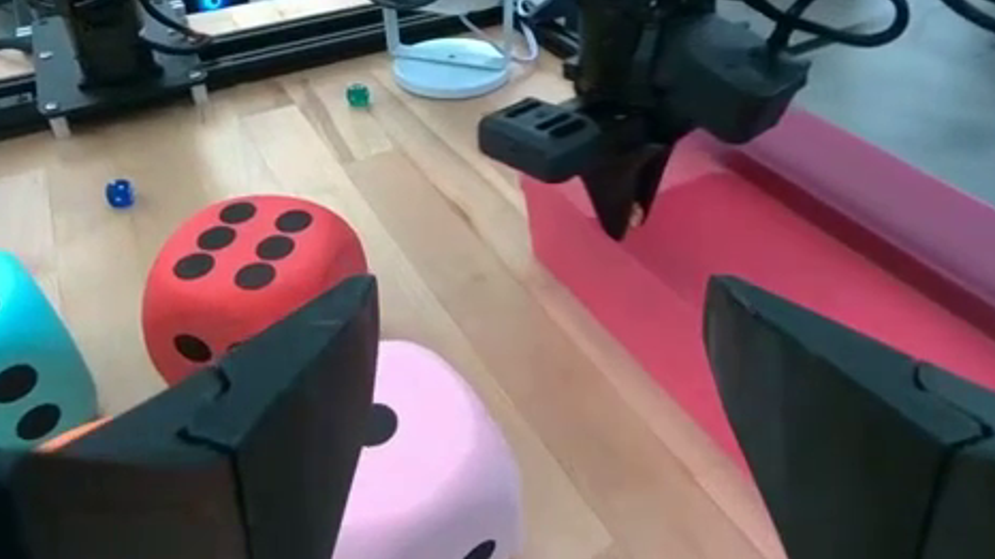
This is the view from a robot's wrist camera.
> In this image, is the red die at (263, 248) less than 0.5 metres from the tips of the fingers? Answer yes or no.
Yes
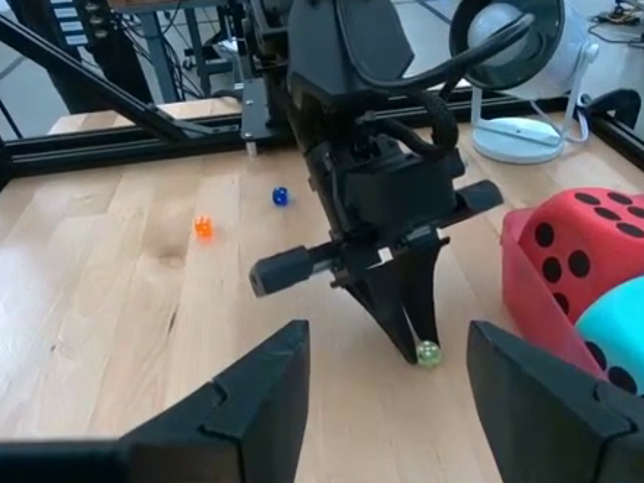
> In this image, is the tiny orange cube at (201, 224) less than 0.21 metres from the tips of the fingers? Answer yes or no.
No
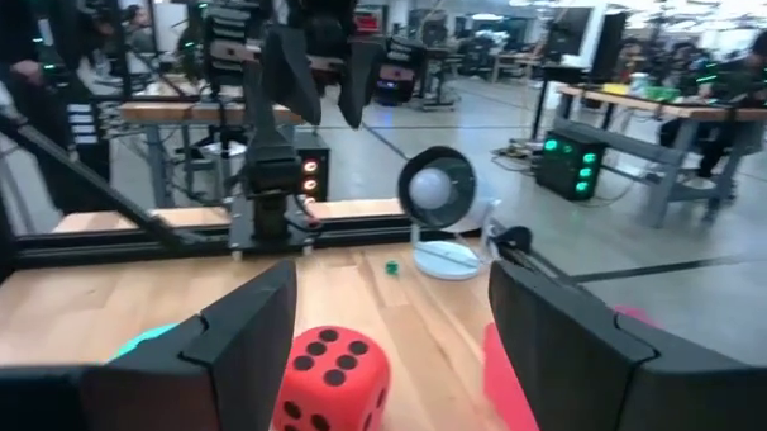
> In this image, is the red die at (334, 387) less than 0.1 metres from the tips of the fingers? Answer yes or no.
No
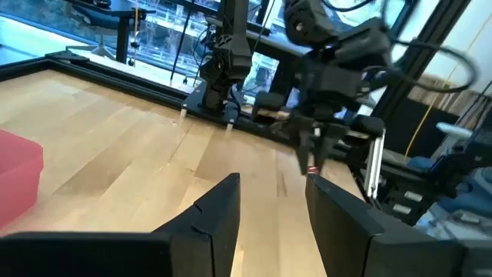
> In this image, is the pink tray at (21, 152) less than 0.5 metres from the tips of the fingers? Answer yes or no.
Yes
